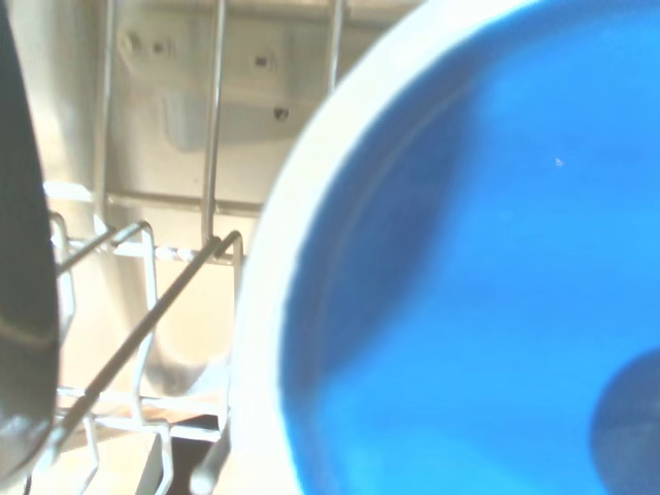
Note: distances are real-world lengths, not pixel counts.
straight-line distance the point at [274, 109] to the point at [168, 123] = 4.2 centimetres
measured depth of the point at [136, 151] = 24.1 centimetres
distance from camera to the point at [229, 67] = 22.0 centimetres
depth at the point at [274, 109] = 22.7 centimetres
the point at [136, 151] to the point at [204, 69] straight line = 4.3 centimetres
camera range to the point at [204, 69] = 22.6 centimetres
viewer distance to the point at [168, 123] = 23.6 centimetres
